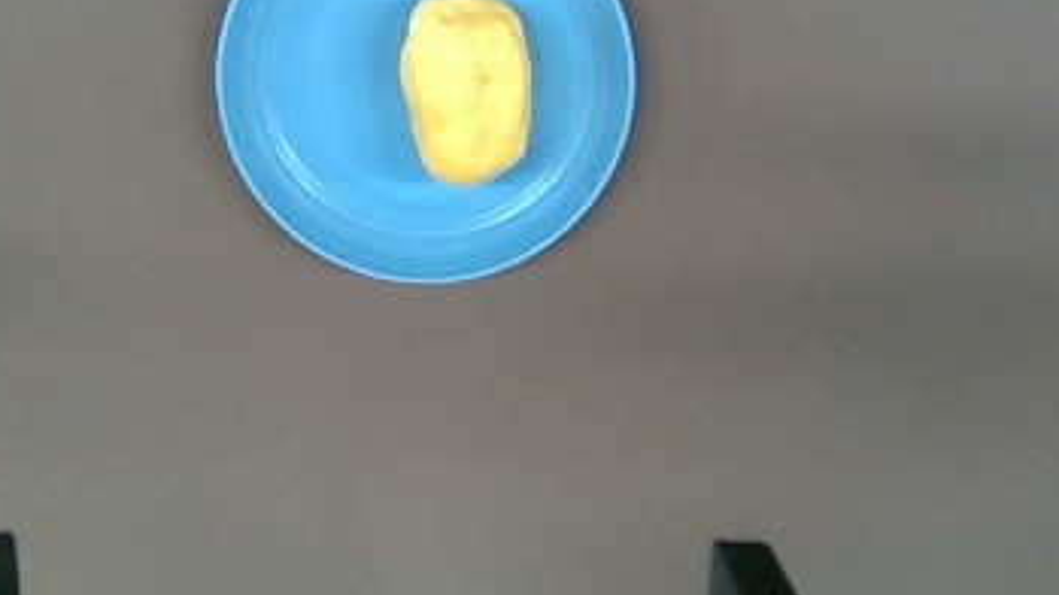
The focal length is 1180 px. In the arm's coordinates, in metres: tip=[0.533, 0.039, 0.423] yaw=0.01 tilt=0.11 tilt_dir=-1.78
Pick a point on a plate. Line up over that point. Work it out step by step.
Plate: pixel (314, 116)
Spot straight below the gripper: (441, 84)
Error right in the image ≈ -0.064 m
Error up in the image ≈ -0.023 m
Image right, in the arm's axes = (cos(yaw), sin(yaw)) = (cos(0.01), sin(0.01)) = (1.000, 0.010)
Image up, in the arm's axes = (-sin(yaw), cos(yaw)) = (-0.010, 1.000)
Move = error right * image right + error up * image up = -0.064 * (1.000, 0.010) + (-0.023) * (-0.010, 1.000) = (-0.064, -0.024) m
New position = tip + move = (0.533, 0.039) + (-0.064, -0.024) = (0.469, 0.015) m
Length of the move = sqrt((-0.064)^2 + (-0.024)^2) = 0.068 m
Already lined up (within 0.02 m)? 0.068 >= 0.02, so no
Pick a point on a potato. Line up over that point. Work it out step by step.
Potato: pixel (462, 59)
Spot straight below the gripper: (441, 84)
Error right in the image ≈ 0.009 m
Error up in the image ≈ 0.011 m
Image right, in the arm's axes = (cos(yaw), sin(yaw)) = (cos(0.01), sin(0.01)) = (1.000, 0.010)
Image up, in the arm's axes = (-sin(yaw), cos(yaw)) = (-0.010, 1.000)
Move = error right * image right + error up * image up = 0.009 * (1.000, 0.010) + 0.011 * (-0.010, 1.000) = (0.009, 0.011) m
New position = tip + move = (0.533, 0.039) + (0.009, 0.011) = (0.542, 0.050) m
Length of the move = sqrt(0.009^2 + 0.011^2) = 0.014 m
Already lined up (within 0.02 m)? 0.014 < 0.02, so yes
